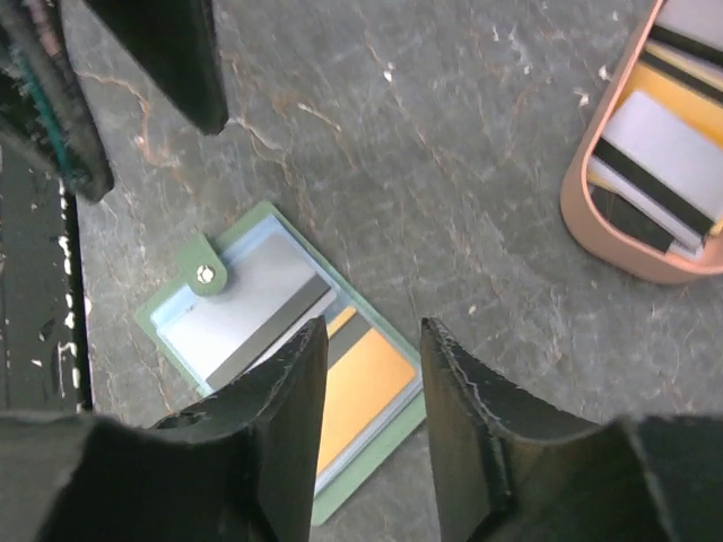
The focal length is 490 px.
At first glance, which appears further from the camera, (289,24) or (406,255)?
(289,24)

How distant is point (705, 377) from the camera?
27.1cm

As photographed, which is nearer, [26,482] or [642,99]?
[26,482]

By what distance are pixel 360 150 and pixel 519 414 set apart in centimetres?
25.5

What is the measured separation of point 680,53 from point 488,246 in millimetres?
178

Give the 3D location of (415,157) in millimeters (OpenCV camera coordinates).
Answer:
(34, -72, 307)

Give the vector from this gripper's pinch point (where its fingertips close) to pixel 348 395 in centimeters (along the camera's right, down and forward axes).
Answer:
(-1.0, 5.0, 11.5)

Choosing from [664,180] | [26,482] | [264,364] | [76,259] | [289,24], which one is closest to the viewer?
[26,482]

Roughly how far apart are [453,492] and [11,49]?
146 millimetres

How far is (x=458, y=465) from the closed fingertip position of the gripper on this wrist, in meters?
0.07

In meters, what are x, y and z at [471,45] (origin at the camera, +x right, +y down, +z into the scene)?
(0.074, -0.151, 0.324)

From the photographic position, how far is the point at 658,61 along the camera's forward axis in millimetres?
300

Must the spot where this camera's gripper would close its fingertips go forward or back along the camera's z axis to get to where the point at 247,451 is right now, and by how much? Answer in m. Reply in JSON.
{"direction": "back", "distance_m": 0.089}

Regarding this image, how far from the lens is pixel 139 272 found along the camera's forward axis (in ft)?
0.97

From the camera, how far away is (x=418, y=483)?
26.4 cm

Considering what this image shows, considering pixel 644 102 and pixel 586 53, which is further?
pixel 586 53

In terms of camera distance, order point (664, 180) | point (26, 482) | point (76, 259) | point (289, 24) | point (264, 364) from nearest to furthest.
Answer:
point (26, 482) < point (264, 364) < point (664, 180) < point (76, 259) < point (289, 24)

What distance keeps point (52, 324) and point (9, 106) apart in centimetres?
19.3

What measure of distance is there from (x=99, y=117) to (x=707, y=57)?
1.283 ft

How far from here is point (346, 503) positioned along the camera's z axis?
10.40 inches

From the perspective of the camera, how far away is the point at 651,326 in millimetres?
278

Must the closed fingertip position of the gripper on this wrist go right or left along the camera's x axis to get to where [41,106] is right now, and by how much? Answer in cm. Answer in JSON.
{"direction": "left", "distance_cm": 8.9}

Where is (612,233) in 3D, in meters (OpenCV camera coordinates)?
(0.130, -0.020, 0.247)

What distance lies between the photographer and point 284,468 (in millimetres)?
81

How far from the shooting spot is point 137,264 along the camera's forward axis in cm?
29.8

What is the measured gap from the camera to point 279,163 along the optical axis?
1.015 feet

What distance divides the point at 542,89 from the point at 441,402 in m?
0.28
